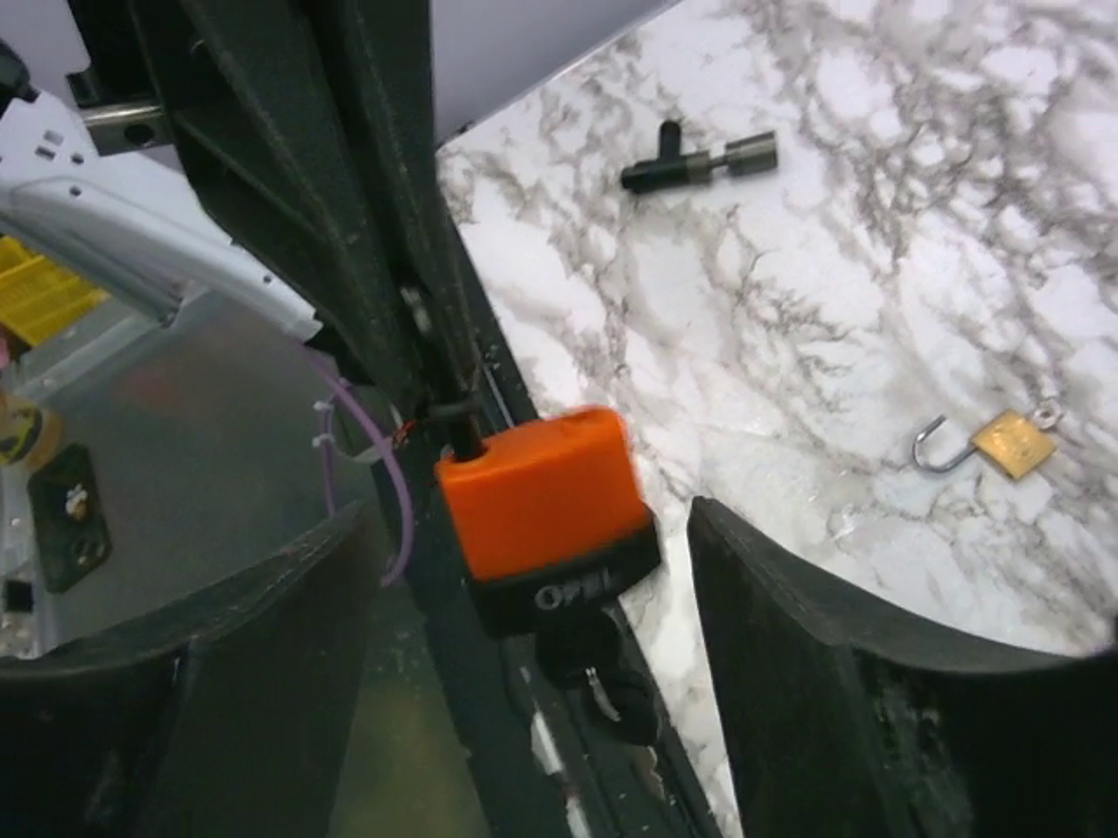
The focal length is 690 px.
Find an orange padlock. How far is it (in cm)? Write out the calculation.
Pixel: (531, 498)
Edges: (522, 425), (579, 605)
Span in pixels = √((579 - 522)² + (605 - 425)²) = 189 px
Physical span ≈ 4.2 cm
Distance from the camera = focal length · physical span / span in pixels = 690 · 4.2 / 189 = 15.3 cm
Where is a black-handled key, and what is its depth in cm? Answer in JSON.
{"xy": [699, 163], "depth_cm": 56.2}
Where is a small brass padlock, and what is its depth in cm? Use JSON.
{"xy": [1005, 439], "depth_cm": 42.2}
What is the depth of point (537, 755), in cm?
45.8
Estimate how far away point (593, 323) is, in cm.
56.5
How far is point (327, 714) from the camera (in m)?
0.11
